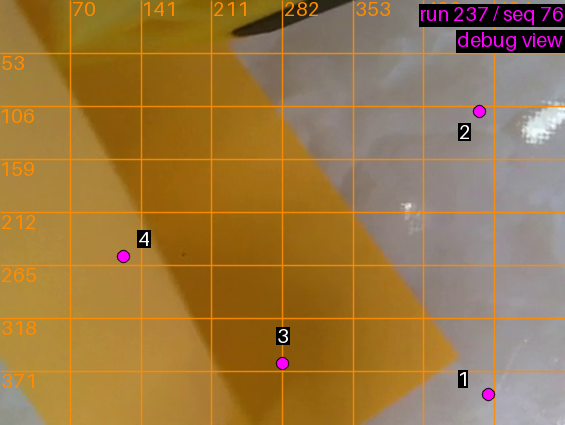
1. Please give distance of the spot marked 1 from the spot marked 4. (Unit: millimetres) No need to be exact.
Best guess: 94mm.
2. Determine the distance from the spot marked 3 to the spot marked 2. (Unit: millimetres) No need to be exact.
Around 76mm, point to point.
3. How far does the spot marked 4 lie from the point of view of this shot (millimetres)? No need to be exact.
About 132mm from the camera.
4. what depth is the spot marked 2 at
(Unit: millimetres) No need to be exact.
Somewhere near 126mm.
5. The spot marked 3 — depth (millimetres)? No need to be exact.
Around 127mm.
